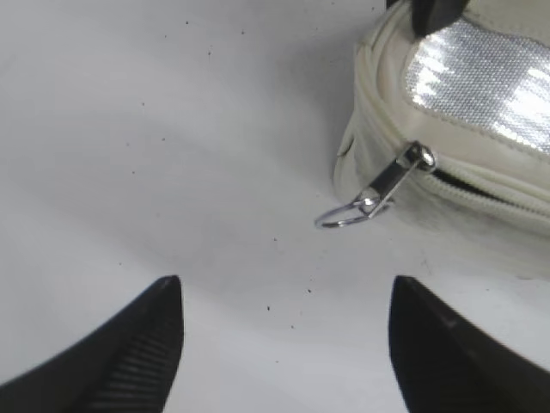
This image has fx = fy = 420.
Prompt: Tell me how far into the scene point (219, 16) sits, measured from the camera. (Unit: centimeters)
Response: 29.7

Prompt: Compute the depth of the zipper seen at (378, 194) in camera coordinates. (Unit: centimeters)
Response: 14.7

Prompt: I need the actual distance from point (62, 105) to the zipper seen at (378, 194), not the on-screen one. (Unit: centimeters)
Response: 24.6

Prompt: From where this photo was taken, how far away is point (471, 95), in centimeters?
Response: 15.3

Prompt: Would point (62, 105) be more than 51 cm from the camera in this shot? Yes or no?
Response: No

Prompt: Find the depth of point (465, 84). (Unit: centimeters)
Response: 15.4

